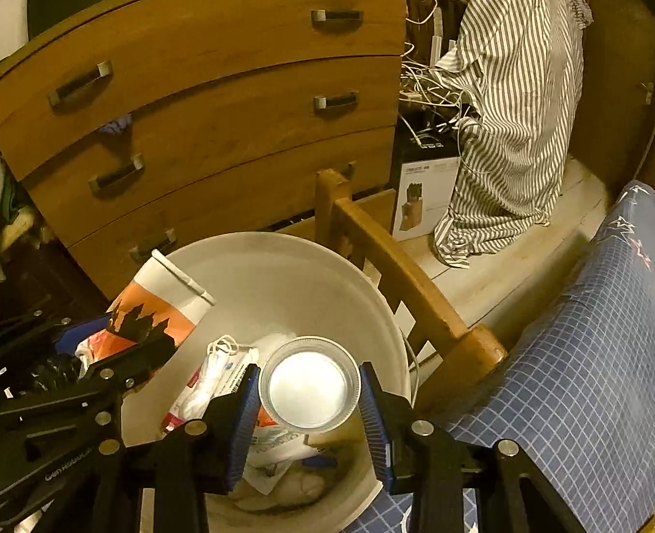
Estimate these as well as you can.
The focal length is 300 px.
**I need to know if the can at <308, 384> is closer than 20 centimeters to the camera. True or false?**
true

**I need to know if the spot at <231, 248> is closer than 60 centimeters to the camera. True or false?**
true

**I need to know if the spot at <445, 377> is closer than 10 centimeters to the camera. True or false?**
false

**I need to know if the spot at <229, 99> is closer than 30 centimeters to the camera. True or false?**
false

**I need to know if the spot at <334, 91> is closer than 94 centimeters to the camera. True or false?**
true

**I need to know if the spot at <103, 266> is closer than 28 centimeters to the camera. True or false?**
false

**How far away does the spot at <400, 428> sit from the point where this was shot?**
7.2 centimeters

**Estimate how far from the lens the spot at <279, 117> is.**
50.1 centimeters

